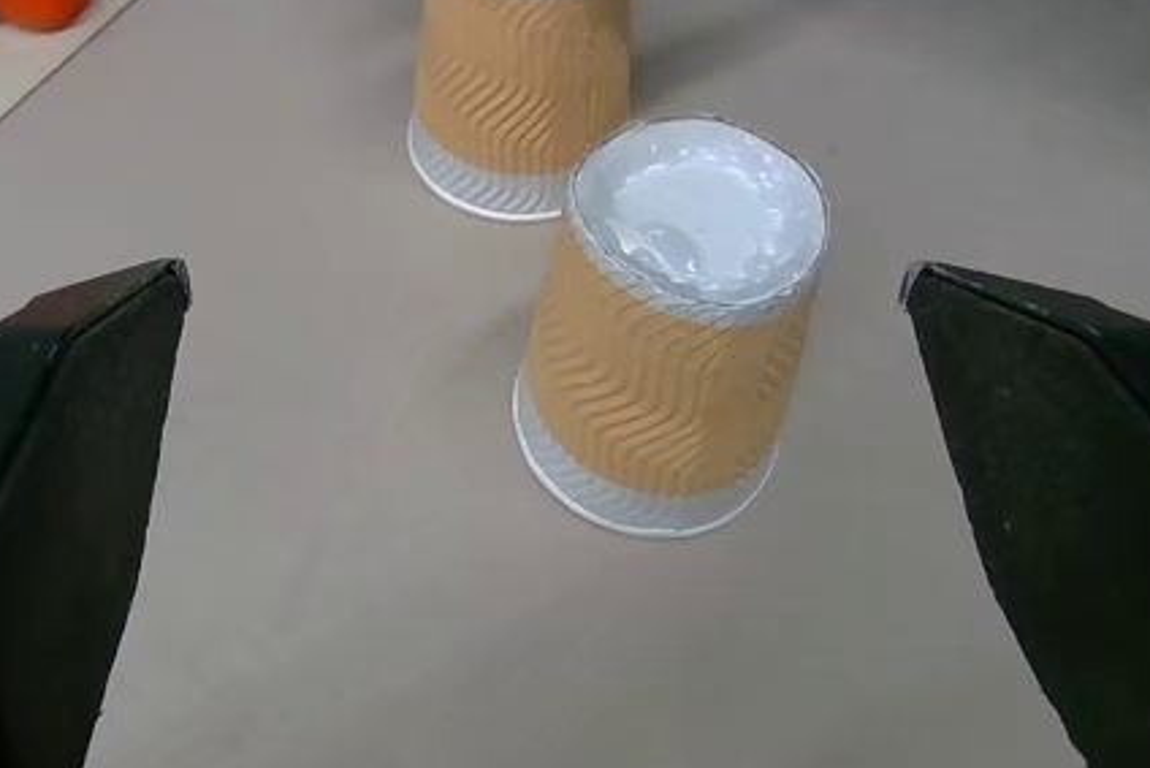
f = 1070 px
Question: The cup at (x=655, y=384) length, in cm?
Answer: Looks like 10.0 cm.

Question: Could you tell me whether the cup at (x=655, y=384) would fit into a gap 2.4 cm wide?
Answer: no

